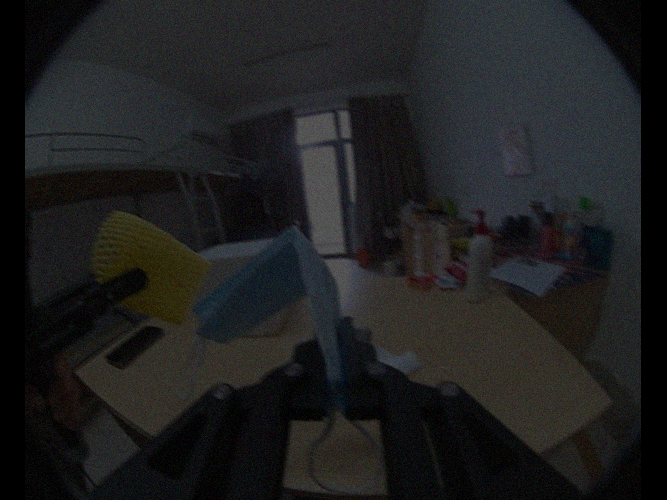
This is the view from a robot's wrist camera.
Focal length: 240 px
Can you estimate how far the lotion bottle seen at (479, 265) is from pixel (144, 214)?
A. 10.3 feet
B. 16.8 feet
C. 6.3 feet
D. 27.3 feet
A
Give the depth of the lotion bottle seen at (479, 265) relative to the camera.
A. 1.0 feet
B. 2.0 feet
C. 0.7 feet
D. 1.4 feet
D
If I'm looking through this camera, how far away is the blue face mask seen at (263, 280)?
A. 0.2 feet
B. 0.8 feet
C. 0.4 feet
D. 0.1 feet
C
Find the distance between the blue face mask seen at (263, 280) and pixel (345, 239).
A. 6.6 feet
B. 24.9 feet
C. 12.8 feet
C
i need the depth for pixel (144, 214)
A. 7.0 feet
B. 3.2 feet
A
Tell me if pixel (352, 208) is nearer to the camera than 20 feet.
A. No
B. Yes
B
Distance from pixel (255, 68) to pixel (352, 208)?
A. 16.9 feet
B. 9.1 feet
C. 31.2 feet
B
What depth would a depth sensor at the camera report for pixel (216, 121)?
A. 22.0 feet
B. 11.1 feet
B
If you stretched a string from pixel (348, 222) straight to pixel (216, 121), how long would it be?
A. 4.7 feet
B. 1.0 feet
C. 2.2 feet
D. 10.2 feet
D
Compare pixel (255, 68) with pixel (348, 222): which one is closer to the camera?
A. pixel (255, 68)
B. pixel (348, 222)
A
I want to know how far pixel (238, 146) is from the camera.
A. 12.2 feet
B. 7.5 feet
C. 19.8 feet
A
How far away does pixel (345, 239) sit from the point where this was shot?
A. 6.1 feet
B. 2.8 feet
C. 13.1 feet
C
